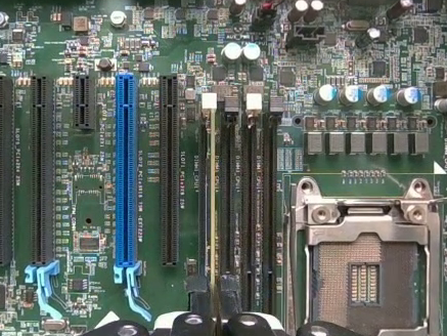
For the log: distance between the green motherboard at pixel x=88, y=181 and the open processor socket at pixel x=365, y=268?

14.3 cm.

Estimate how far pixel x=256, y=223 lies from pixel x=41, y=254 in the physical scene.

10.4 cm.

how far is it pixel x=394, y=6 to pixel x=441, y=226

11.1 cm.

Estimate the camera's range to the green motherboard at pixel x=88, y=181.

19.4 cm.

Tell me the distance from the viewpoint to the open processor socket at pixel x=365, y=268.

20.5 cm.

